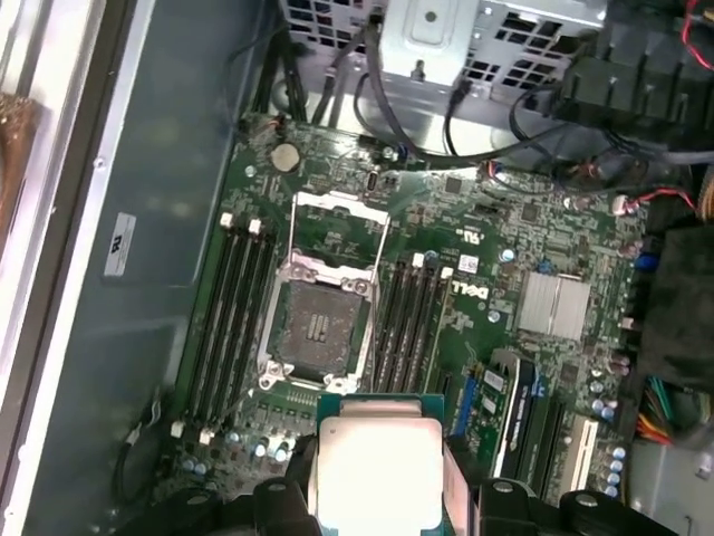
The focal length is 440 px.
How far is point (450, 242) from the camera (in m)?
0.32
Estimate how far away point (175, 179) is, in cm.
25.1
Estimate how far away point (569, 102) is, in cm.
25.2
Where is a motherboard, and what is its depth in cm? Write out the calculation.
Location: (365, 270)
Edge pixels: (195, 303), (618, 383)
Size in the image = √((618 − 195)² + (383 − 303)²) = 430 px
Actual size ≈ 30.8 cm
Depth = focal length × actual size / size in the image = 440 × 30.8 / 430 = 31.5 cm
